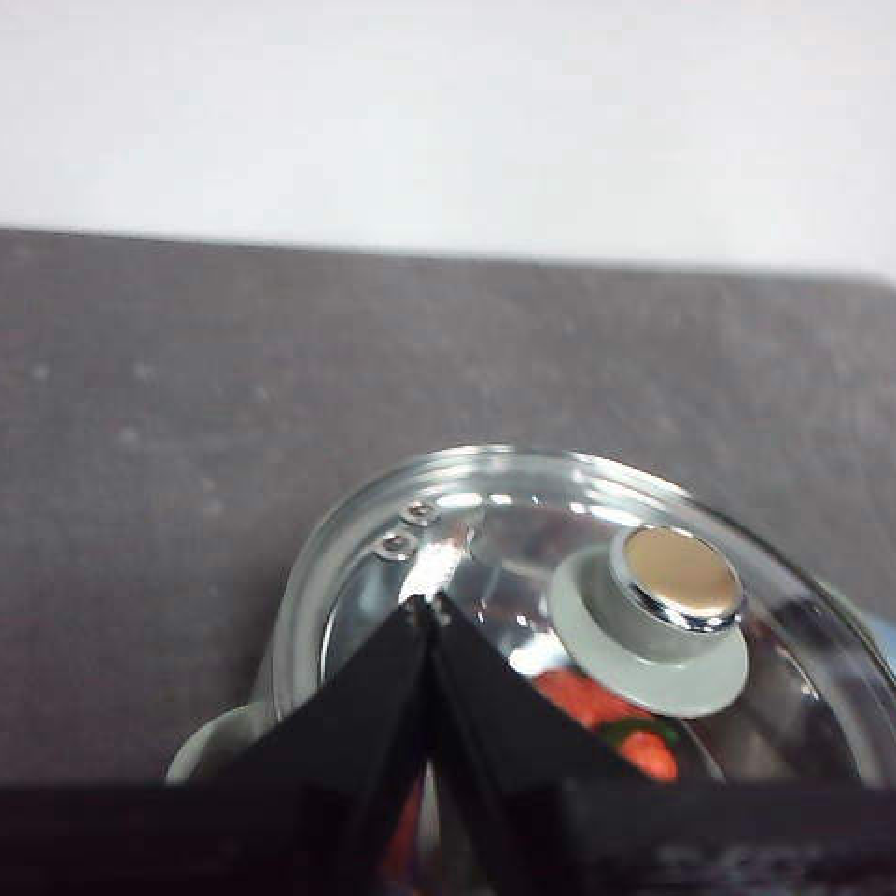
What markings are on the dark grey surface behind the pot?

Faint pale spots and smudges

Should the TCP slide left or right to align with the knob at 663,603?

right

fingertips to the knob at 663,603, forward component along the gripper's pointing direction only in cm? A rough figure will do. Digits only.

11

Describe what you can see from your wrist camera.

A pot with a clear lid sits on a dark grey surface, with something red and green visible through the lid. The black tips of my gripper are in front of it, and beyond the grey surface is a plain white area.

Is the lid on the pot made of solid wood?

No, the lid is clear and see-through, like glass.

